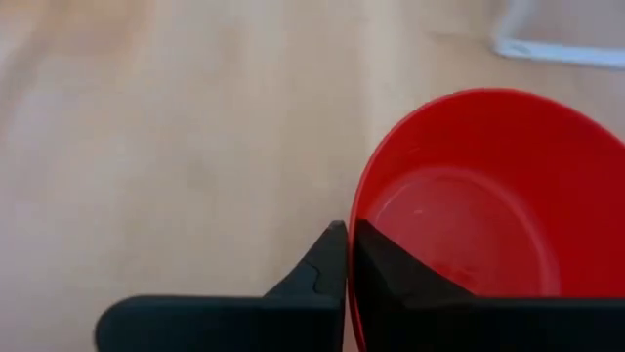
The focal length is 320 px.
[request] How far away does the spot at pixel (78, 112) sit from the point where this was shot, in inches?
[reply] Looks like 6.4in.
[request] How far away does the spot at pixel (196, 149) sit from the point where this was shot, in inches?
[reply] Looks like 6.3in.
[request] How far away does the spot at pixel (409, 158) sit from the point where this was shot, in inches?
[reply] Looks like 5.2in.
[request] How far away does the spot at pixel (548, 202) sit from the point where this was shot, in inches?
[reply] Looks like 5.2in.
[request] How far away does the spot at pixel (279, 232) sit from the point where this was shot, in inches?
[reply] Looks like 5.7in.
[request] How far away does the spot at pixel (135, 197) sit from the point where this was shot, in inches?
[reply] Looks like 5.7in.
